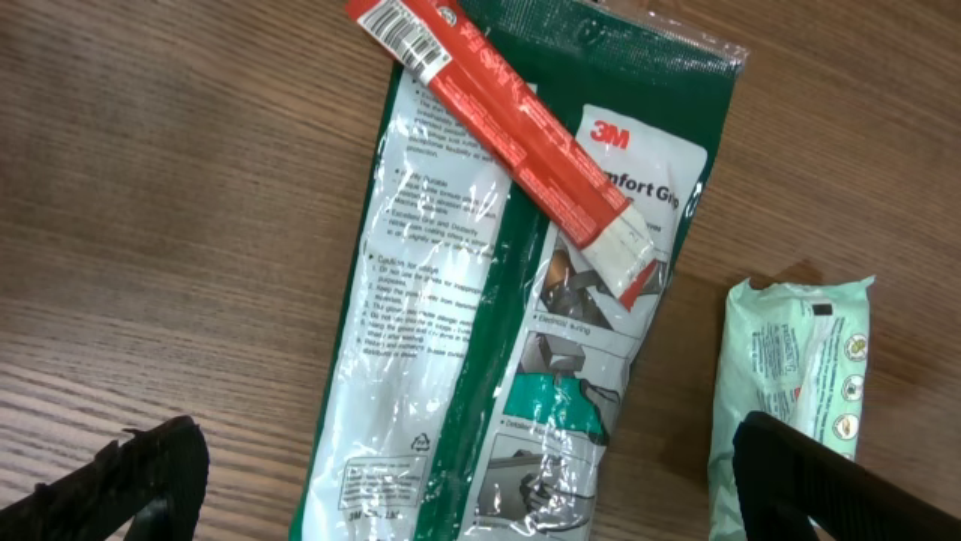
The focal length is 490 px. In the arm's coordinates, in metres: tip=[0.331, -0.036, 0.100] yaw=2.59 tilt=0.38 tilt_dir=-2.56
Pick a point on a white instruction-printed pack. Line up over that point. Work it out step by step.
White instruction-printed pack: pixel (491, 338)
Where the gripper would land: (437, 327)
Offset right in the image ≈ 0.023 m
Offset up in the image ≈ -0.006 m
Image right, in the arm's axes = (cos(yaw), sin(yaw)) = (cos(2.59), sin(2.59)) = (-0.852, 0.524)
Image up, in the arm's axes = (-sin(yaw), cos(yaw)) = (-0.524, -0.852)
Move = offset right × image right + offset up × image up = 0.023 × (-0.852, 0.524) + (-0.006) × (-0.524, -0.852) = (-0.016, 0.017) m
Goal = tip + move = (0.331, -0.036) + (-0.016, 0.017) = (0.315, -0.019) m
Length of the move = √((-0.016)² + 0.017²) = 0.023 m
Lined up before the move (within 0.02 m)? 0.023 ≥ 0.02, so no
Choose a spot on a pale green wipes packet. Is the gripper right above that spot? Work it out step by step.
Pale green wipes packet: pixel (792, 362)
Where the gripper would land: (437, 327)
Offset right in the image ≈ 0.150 m
Offset up in the image ≈ -0.017 m
Image right, in the arm's axes = (cos(yaw), sin(yaw)) = (cos(2.59), sin(2.59)) = (-0.852, 0.524)
Image up, in the arm's axes = (-sin(yaw), cos(yaw)) = (-0.524, -0.852)
Move = offset right × image right + offset up × image up = 0.150 × (-0.852, 0.524) + (-0.017) × (-0.524, -0.852) = (-0.119, 0.093) m
Goal = tip + move = (0.331, -0.036) + (-0.119, 0.093) = (0.212, 0.057) m
Length of the move = √((-0.119)² + 0.093²) = 0.151 m
Lined up (within 0.02 m)? 0.151 ≥ 0.02, so no
